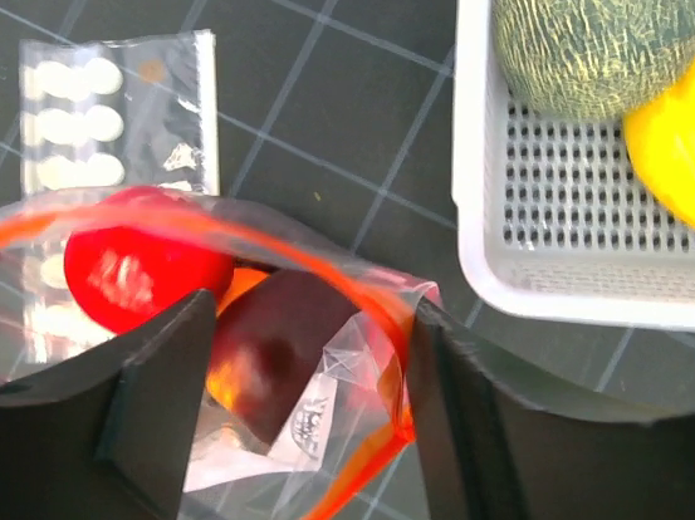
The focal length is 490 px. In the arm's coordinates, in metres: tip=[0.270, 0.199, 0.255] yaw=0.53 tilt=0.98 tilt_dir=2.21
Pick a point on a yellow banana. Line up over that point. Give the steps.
Yellow banana: at (676, 153)
Where the gripper would land: (354, 293)
Offset right in the picture ≈ 0.201 m
Offset up in the picture ≈ 0.088 m
Picture right, in the arm's axes = (cos(yaw), sin(yaw)) = (cos(0.53), sin(0.53)) = (0.863, 0.506)
Picture up, in the arm's axes = (-sin(yaw), cos(yaw)) = (-0.506, 0.863)
Move = offset right × picture right + offset up × picture up = 0.201 × (0.863, 0.506) + 0.088 × (-0.506, 0.863) = (0.129, 0.178) m
New position = tip + move = (0.270, 0.199) + (0.129, 0.178) = (0.399, 0.377) m
Distance to move = √(0.129² + 0.178²) = 0.220 m
Already lined up (within 0.02 m)? 0.220 ≥ 0.02, so no
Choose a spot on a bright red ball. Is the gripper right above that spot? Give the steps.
Bright red ball: at (142, 266)
Where the gripper would land: (354, 293)
Offset right in the picture ≈ -0.073 m
Offset up in the picture ≈ 0.012 m
Picture right, in the arm's axes = (cos(yaw), sin(yaw)) = (cos(0.53), sin(0.53)) = (0.863, 0.506)
Picture up, in the arm's axes = (-sin(yaw), cos(yaw)) = (-0.506, 0.863)
Move = offset right × picture right + offset up × picture up = -0.073 × (0.863, 0.506) + 0.012 × (-0.506, 0.863) = (-0.069, -0.027) m
New position = tip + move = (0.270, 0.199) + (-0.069, -0.027) = (0.201, 0.172) m
Distance to move = √((-0.069)² + (-0.027)²) = 0.074 m
Lined up (within 0.02 m)? 0.074 ≥ 0.02, so no
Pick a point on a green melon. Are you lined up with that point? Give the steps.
Green melon: at (601, 15)
Where the gripper would land: (354, 293)
Offset right in the picture ≈ 0.134 m
Offset up in the picture ≈ 0.143 m
Picture right, in the arm's axes = (cos(yaw), sin(yaw)) = (cos(0.53), sin(0.53)) = (0.863, 0.506)
Picture up, in the arm's axes = (-sin(yaw), cos(yaw)) = (-0.506, 0.863)
Move = offset right × picture right + offset up × picture up = 0.134 × (0.863, 0.506) + 0.143 × (-0.506, 0.863) = (0.043, 0.191) m
New position = tip + move = (0.270, 0.199) + (0.043, 0.191) = (0.313, 0.390) m
Distance to move = √(0.043² + 0.191²) = 0.196 m
Lined up (within 0.02 m)? 0.196 ≥ 0.02, so no
